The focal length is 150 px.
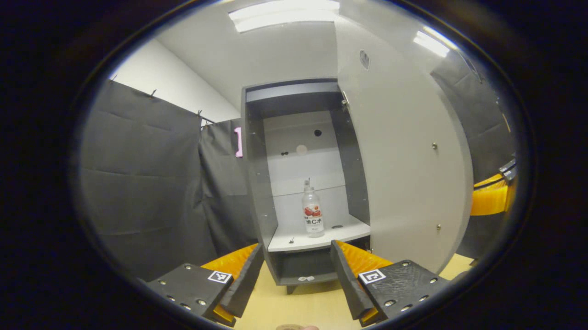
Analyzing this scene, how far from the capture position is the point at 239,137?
139.7 centimetres

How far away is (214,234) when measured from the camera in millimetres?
1074

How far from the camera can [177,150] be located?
3.106ft

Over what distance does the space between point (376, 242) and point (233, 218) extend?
1112 mm

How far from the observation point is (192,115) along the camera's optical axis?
46.69 inches

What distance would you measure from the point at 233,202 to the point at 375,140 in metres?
1.178

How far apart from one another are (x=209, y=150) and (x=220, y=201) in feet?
1.830

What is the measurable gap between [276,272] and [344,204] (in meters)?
0.507

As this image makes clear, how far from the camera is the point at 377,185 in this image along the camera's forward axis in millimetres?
372

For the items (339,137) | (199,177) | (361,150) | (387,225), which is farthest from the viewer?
(199,177)

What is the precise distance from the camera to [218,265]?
0.276 feet

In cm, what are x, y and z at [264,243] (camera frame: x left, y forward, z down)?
(9.3, 41.4, 28.0)

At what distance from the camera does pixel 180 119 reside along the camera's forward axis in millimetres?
1003

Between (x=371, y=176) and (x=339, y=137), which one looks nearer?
(x=371, y=176)

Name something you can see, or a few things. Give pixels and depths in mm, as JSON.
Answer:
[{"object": "cabinet", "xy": [257, 183], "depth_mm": 488}, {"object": "bottle", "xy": [312, 211], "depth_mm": 483}]

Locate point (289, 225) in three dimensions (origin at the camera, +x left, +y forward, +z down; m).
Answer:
(0.020, 0.689, 0.335)

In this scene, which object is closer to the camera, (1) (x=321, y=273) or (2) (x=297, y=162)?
(1) (x=321, y=273)

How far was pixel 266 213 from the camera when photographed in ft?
1.711
